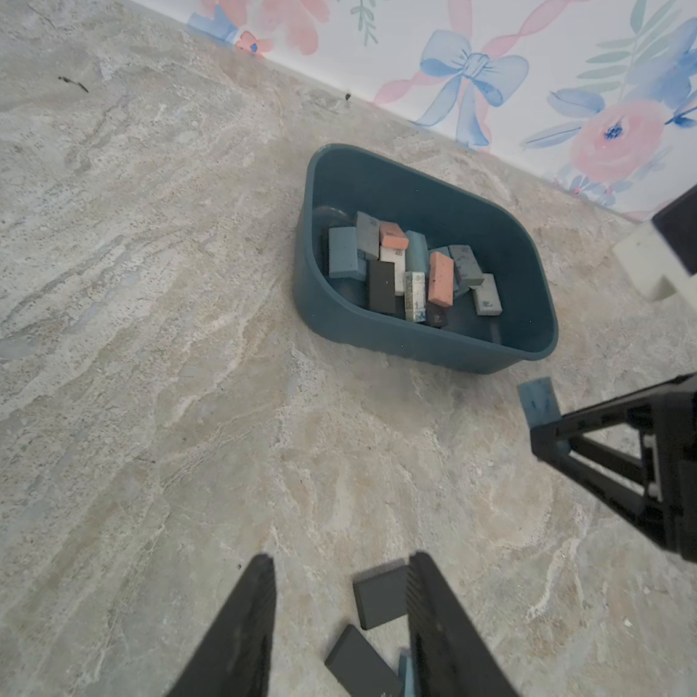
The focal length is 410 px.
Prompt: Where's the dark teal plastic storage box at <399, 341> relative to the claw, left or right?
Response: right

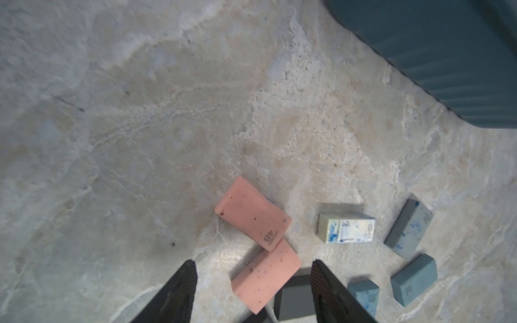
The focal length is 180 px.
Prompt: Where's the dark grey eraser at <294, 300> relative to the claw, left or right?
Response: right

